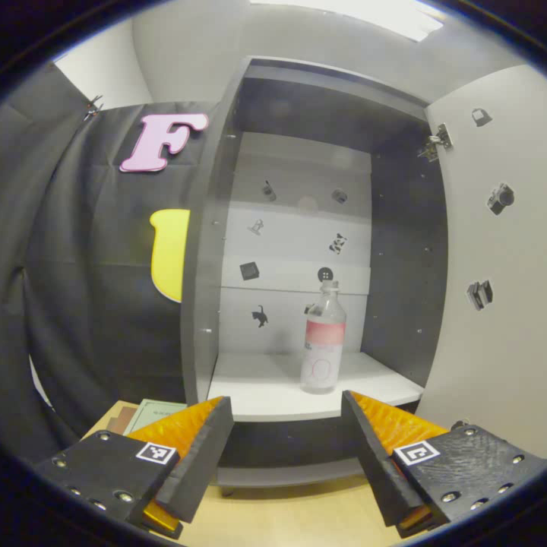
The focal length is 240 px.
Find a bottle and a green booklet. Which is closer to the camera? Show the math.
Bottle: pixel (323, 314), depth ~ 36.0 cm
Green booklet: pixel (154, 411), depth ~ 49.1 cm
Depths: 36.0 < 49.1
Closer to the camera: bottle
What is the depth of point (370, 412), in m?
0.111
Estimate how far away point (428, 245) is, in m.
0.393
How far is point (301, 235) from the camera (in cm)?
58.0
